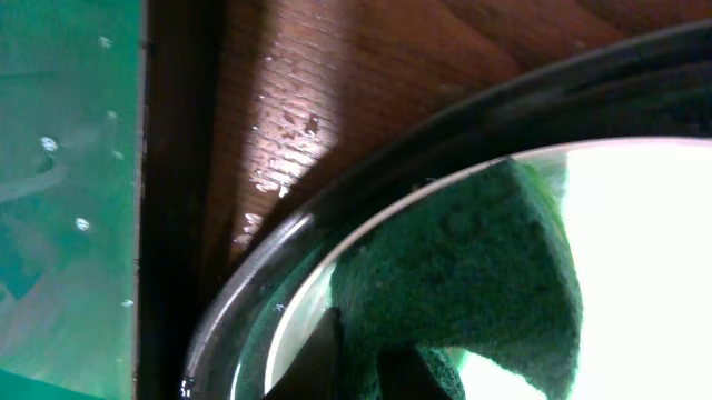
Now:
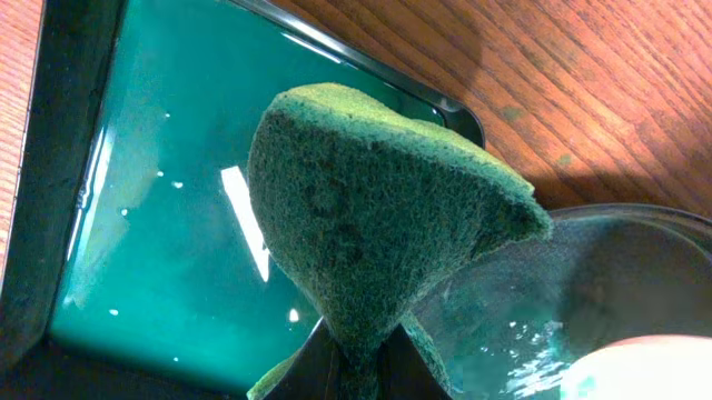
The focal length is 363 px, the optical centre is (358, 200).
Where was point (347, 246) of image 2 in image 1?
moved
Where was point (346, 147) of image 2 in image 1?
moved
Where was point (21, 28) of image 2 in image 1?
out of view
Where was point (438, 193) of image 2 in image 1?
moved
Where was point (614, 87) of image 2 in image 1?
out of view
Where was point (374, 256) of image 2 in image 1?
moved
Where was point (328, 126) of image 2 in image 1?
moved
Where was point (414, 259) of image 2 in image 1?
moved
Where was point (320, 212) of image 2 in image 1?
moved
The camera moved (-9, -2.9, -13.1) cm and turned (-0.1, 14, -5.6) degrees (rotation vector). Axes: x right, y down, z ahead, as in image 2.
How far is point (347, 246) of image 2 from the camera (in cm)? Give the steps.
Same point in image 1: it moved, so can't triangulate
Estimated depth ≈ 7.4 cm
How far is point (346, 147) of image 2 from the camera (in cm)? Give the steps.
Same point in image 1: it moved, so can't triangulate
Estimated depth ≈ 7.2 cm
